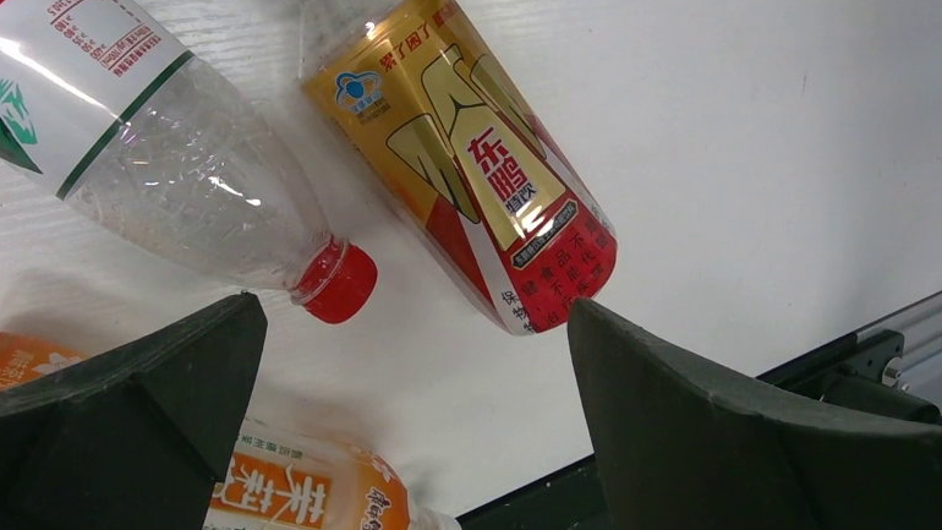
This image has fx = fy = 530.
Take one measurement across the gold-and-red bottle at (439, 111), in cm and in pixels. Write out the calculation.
Actual size ≈ 5.9 cm
Opposite edges: (371, 164), (499, 66)
Apparent size = √((499 − 371)² + (164 − 66)²) = 161 px
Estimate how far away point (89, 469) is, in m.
0.075
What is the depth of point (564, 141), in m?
0.282
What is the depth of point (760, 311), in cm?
38.7
